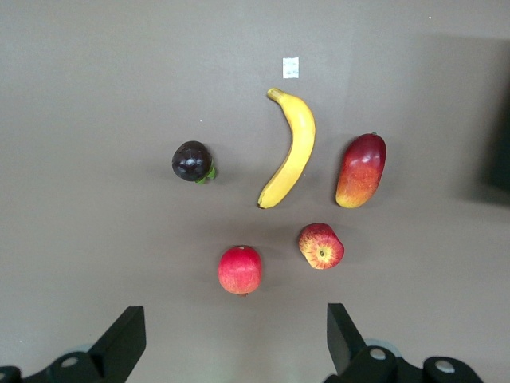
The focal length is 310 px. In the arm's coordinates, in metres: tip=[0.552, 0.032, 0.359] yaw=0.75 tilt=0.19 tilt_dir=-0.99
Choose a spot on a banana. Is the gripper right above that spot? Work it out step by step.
Banana: pixel (296, 111)
Where the gripper would land: (257, 172)
Offset right in the picture ≈ 0.062 m
Offset up in the picture ≈ 0.098 m
Picture right, in the arm's axes = (cos(yaw), sin(yaw)) = (cos(0.75), sin(0.75)) = (0.732, 0.682)
Picture up, in the arm's axes = (-sin(yaw), cos(yaw)) = (-0.682, 0.732)
Move = offset right × picture right + offset up × picture up = 0.062 × (0.732, 0.682) + 0.098 × (-0.682, 0.732) = (-0.021, 0.114) m
Target = tip + move = (0.552, 0.032) + (-0.021, 0.114) = (0.531, 0.146) m
Length of the move = √((-0.021)² + 0.114²) = 0.116 m
Lined up (within 0.02 m)? 0.116 ≥ 0.02, so no
